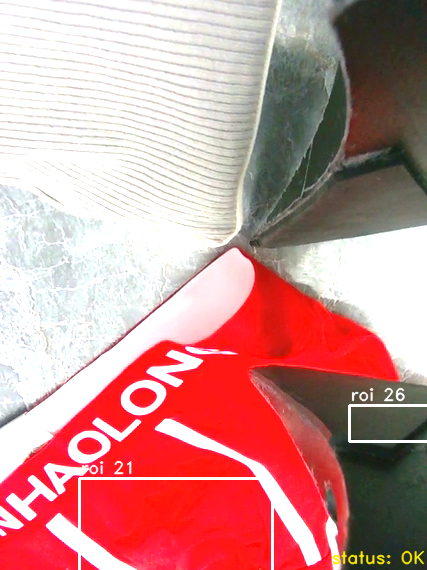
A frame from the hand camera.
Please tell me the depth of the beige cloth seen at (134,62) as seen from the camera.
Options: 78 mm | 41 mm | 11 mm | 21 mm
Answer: 78 mm
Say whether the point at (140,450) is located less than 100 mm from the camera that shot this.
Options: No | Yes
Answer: No
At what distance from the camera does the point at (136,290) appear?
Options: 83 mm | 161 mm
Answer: 161 mm
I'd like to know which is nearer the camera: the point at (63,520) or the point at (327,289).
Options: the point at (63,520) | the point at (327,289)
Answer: the point at (327,289)
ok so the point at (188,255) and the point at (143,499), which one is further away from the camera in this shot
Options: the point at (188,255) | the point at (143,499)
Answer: the point at (143,499)
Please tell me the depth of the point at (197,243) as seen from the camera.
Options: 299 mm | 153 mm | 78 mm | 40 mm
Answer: 153 mm
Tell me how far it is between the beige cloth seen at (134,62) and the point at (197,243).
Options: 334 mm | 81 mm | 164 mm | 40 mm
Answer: 81 mm
